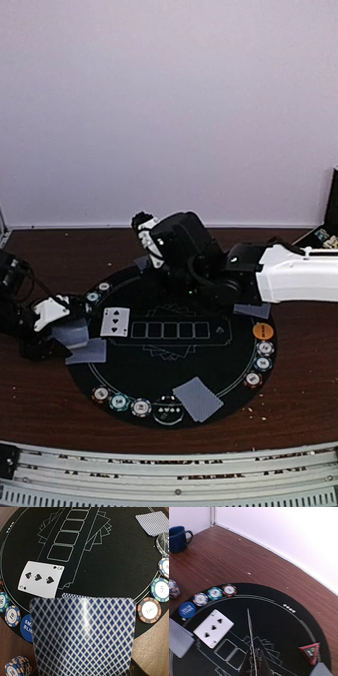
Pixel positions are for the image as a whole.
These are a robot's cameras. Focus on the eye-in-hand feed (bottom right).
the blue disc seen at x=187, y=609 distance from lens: 28.5 cm
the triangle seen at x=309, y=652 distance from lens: 27.2 cm
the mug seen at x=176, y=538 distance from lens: 35.1 cm
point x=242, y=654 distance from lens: 25.5 cm
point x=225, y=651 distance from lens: 25.1 cm
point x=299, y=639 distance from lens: 29.6 cm
